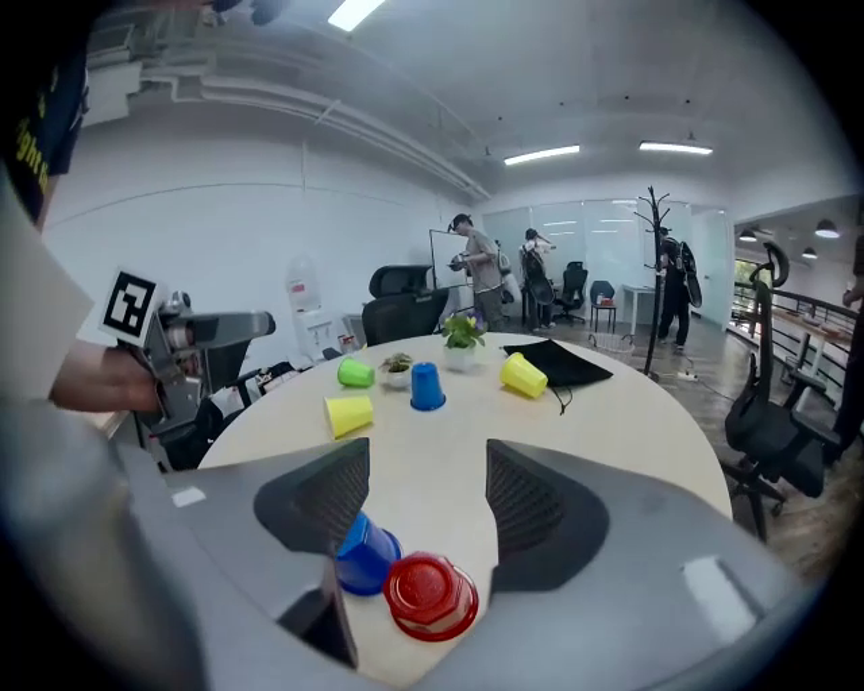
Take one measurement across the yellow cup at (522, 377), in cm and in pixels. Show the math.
True span ≈ 9.1 cm
Edges: (504, 361), (540, 393)
Apparent span = √((540 - 504)² + (393 - 361)²) = 48 px
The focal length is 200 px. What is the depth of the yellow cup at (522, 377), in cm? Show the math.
Depth = focal length · true span / apparent span = 200 · 9.1 / 48 = 37.9 cm
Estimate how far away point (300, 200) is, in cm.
160.3
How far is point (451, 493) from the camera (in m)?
0.210
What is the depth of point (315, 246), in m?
1.814
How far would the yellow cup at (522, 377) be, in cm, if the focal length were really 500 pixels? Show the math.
Depth = focal length · true span / apparent span = 500 · 9.1 / 48 = 94.8 cm
